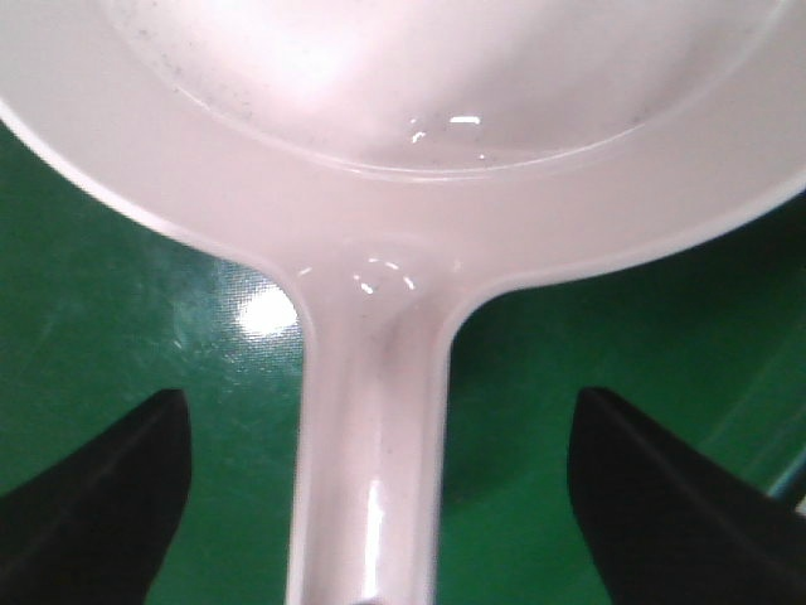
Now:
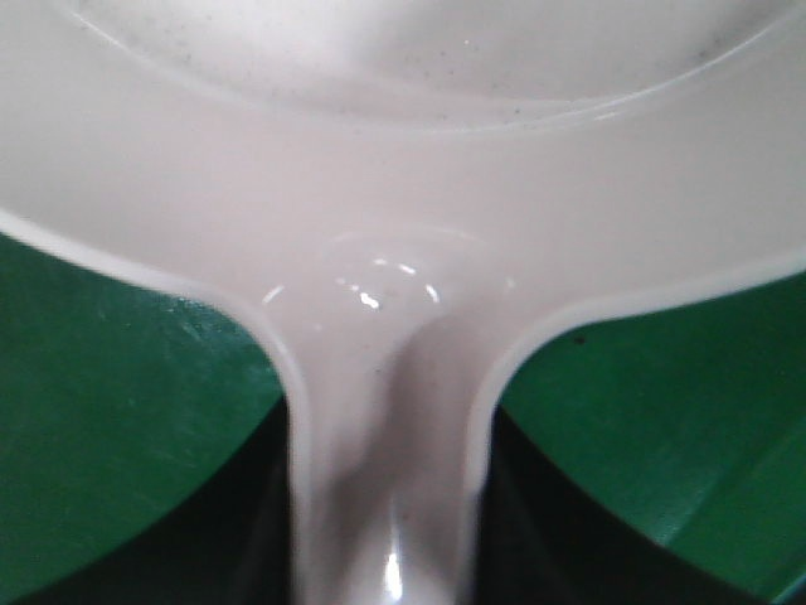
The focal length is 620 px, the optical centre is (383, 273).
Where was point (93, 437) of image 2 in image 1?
[114, 325]
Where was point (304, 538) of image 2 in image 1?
on the gripper
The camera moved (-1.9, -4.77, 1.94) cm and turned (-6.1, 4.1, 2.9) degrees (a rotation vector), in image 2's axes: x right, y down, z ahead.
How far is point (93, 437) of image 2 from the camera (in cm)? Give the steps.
In image 1: (114, 325)
Lens distortion: small
With the camera's turn undone = (114, 325) rotated by (6.1, -4.1, -2.9) degrees = (62, 275)
Parallax in y = 275 - 437 = -162 px
Pixels from centre = 275 - 273 = 2 px
Depth = (focal length × move down - pixels from centre × move ahead) / parallax = (620 × (-4.77) - 2 × 1.94) / (-162) = (-2957.4 - 3.88) / (-162) = -2961.28 / (-162) = 18.3 cm
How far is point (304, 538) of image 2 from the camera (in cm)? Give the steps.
In image 1: it moves with the camera, so can't triangulate
Estimated depth ≈ 7.2 cm
